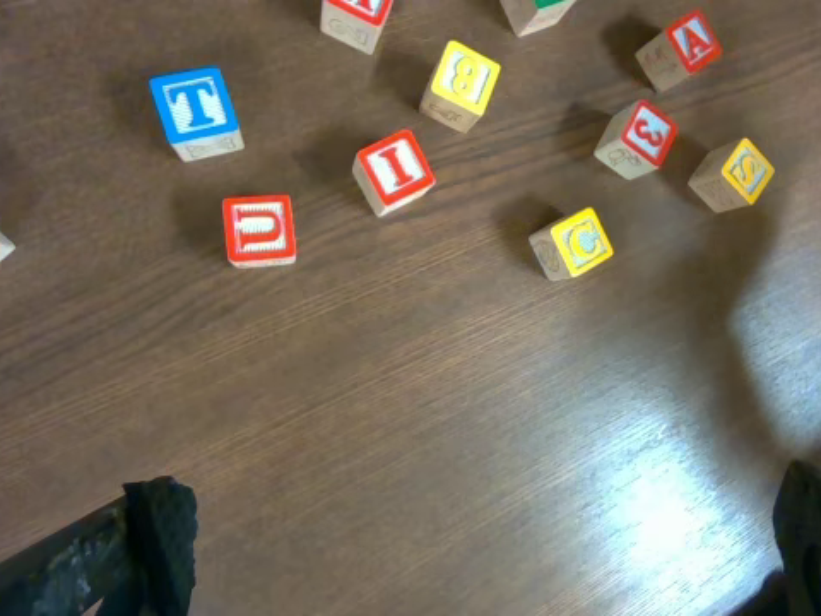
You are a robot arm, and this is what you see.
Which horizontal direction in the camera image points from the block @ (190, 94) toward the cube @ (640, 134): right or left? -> right
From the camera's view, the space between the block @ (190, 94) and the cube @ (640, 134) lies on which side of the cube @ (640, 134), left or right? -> left
